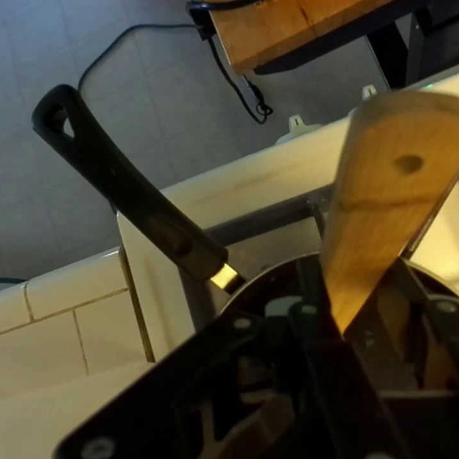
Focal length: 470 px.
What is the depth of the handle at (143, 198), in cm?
28.9
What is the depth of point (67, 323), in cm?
42.5
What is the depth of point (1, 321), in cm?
44.2
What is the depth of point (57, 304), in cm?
42.9
